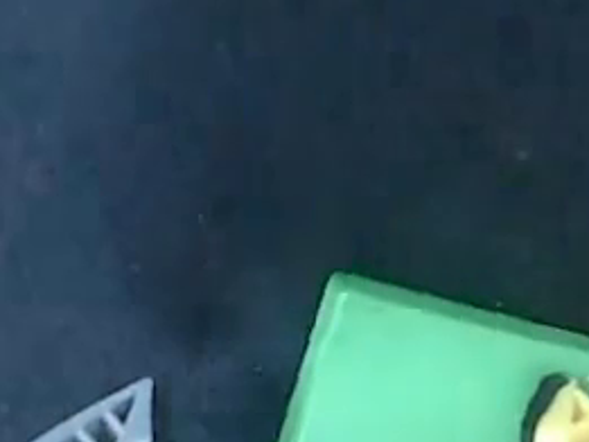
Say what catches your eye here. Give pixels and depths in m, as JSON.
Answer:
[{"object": "green square", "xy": [436, 438], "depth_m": 0.128}]

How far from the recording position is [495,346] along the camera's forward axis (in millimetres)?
125

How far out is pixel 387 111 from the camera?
124 millimetres

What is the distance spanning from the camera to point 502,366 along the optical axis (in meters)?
0.126

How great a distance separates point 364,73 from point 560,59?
0.074 feet

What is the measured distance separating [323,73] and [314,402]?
0.133ft

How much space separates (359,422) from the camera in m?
0.127

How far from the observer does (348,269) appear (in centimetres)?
13.0

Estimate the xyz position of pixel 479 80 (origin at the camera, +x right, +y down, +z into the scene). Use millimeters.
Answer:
(22, -17, 122)

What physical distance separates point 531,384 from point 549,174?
2.6 cm

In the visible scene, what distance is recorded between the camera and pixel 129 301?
13.2 cm

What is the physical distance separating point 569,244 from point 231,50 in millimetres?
47

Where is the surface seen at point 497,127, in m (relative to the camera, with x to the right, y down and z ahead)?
(0.024, -0.011, 0.124)

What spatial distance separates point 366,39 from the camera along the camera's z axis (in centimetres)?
12.2

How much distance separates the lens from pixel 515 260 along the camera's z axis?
0.128 m
